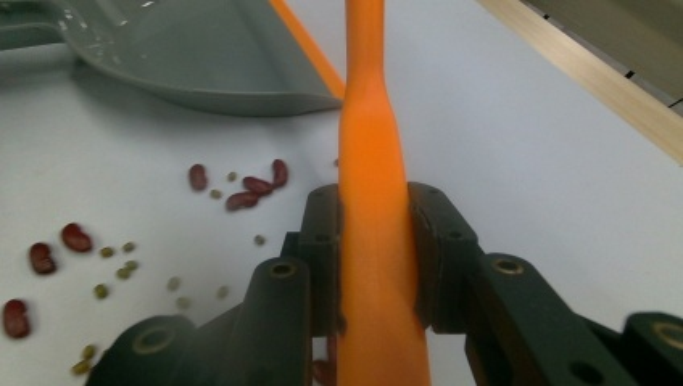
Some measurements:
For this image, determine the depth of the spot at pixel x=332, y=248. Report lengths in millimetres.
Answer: 74 millimetres
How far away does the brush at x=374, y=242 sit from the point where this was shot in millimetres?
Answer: 85 millimetres
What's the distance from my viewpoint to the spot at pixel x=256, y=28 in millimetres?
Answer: 256 millimetres
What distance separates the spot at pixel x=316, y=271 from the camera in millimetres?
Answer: 74 millimetres
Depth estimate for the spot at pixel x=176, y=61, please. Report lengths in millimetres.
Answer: 229 millimetres
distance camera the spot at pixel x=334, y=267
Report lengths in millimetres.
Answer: 75 millimetres
